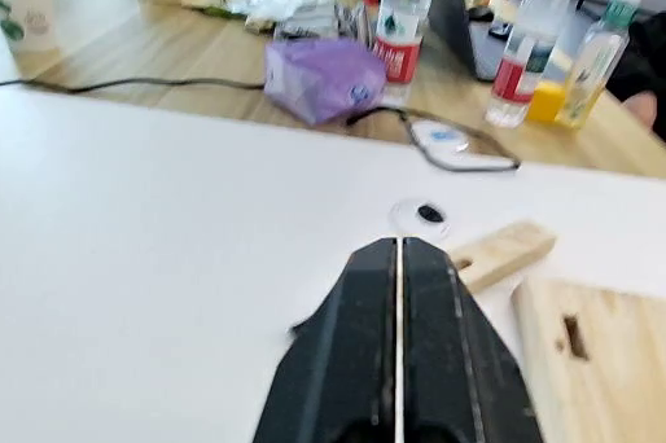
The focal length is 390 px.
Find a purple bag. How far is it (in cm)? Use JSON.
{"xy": [319, 78], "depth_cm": 48.0}
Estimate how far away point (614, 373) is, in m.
0.250
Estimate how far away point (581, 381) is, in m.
0.243
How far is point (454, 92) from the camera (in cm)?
62.3
